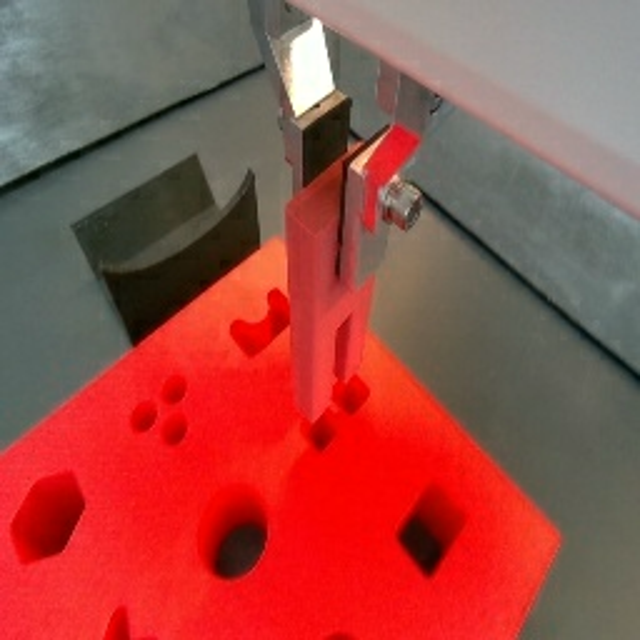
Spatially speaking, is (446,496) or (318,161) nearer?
(318,161)

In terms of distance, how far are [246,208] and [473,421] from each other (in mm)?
206

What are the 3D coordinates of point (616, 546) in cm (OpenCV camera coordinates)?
(18.9, 10.5, 24.2)

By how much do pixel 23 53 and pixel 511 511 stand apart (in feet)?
1.68

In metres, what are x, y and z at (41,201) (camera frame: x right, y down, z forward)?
(-0.273, -0.092, 0.390)

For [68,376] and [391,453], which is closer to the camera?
[391,453]

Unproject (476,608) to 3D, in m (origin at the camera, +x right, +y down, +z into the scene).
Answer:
(0.076, 0.100, 0.180)

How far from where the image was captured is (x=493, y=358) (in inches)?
12.05

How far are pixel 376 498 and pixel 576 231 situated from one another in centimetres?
25.4

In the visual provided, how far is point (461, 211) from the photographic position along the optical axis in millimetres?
374

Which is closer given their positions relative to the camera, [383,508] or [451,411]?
[383,508]

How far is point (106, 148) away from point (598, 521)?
513 millimetres

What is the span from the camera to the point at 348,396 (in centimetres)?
24.7

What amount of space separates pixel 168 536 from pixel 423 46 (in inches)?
7.62

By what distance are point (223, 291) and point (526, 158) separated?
279mm

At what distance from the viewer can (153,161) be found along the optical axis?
42.2 cm

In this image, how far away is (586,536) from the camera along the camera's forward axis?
0.24 m

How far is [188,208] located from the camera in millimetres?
368

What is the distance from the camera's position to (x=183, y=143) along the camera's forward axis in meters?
0.44

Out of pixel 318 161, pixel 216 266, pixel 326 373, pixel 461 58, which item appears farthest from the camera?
pixel 216 266

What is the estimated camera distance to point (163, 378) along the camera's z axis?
237 millimetres

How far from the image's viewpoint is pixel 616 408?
0.941 ft

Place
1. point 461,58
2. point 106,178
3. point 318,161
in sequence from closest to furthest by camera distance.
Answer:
point 461,58, point 318,161, point 106,178
